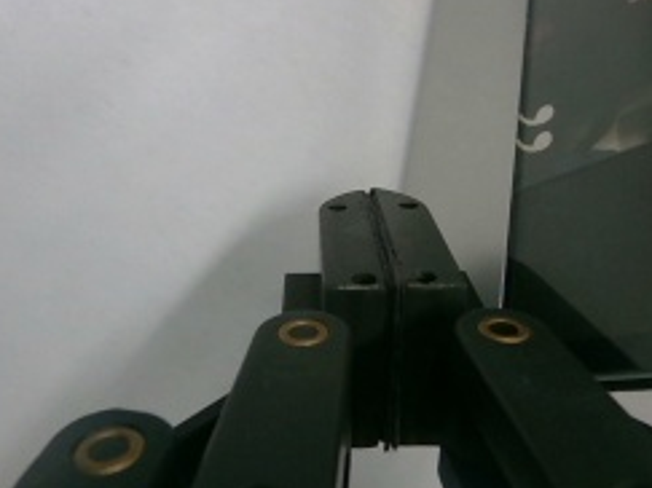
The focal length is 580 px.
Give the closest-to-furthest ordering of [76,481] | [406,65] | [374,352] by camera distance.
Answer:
[76,481] → [374,352] → [406,65]

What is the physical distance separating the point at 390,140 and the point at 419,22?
0.037 m

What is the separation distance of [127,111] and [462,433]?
0.081 m

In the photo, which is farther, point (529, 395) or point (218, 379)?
point (218, 379)

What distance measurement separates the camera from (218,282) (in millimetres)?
106

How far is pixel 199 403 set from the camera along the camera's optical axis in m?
0.097

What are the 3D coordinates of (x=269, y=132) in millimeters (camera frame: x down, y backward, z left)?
(-23, -120, 11)

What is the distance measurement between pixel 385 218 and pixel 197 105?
0.045 metres

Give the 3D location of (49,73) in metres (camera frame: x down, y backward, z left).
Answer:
(-0.030, -0.106, 0.049)

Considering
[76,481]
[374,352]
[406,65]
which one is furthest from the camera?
[406,65]

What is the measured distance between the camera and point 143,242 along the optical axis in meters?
0.104

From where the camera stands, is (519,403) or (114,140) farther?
(114,140)

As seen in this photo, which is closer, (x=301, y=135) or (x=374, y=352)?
(x=374, y=352)

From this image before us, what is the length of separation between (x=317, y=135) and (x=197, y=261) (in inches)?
1.52

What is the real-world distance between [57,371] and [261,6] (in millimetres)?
85

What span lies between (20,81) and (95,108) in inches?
0.51

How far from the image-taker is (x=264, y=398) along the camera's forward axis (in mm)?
61

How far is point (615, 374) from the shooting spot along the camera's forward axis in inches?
3.07

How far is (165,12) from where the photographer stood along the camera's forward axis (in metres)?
0.118

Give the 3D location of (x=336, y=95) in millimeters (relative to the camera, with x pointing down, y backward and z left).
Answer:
(-33, -130, -2)

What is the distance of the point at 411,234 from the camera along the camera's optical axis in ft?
0.304

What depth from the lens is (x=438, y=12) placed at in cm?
14.9

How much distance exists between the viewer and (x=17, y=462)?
0.281 feet
